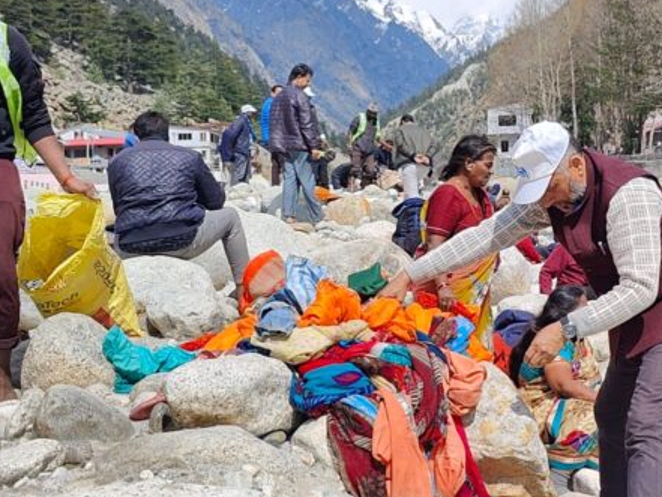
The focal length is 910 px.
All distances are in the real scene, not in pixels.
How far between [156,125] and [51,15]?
2956 inches

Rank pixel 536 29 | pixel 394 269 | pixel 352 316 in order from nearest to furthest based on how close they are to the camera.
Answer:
pixel 352 316 → pixel 394 269 → pixel 536 29

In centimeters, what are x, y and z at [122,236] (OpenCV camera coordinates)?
(-140, -8, 626)

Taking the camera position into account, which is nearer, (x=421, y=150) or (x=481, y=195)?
(x=481, y=195)

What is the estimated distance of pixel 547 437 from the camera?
4657 mm

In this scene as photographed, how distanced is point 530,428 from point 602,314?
48.9 inches

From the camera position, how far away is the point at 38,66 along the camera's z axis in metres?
4.03

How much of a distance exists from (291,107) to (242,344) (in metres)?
5.42

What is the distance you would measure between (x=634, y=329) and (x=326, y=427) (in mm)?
1282

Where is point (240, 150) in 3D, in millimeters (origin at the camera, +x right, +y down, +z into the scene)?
(-1524, -1665, 15654)

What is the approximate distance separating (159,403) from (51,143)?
1243 mm

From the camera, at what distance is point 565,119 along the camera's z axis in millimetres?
54388

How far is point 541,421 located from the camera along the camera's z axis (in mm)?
4715

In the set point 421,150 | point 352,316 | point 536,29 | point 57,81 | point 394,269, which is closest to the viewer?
point 352,316

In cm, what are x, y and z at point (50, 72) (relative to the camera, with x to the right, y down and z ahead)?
(-2114, -1330, 7024)

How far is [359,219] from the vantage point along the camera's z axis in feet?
37.8

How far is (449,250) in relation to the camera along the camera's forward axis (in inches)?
140

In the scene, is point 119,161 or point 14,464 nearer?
point 14,464

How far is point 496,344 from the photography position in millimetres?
5145

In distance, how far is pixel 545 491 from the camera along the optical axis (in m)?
3.92

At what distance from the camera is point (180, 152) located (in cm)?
613

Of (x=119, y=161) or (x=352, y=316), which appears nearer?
(x=352, y=316)

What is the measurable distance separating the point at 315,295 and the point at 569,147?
199 cm
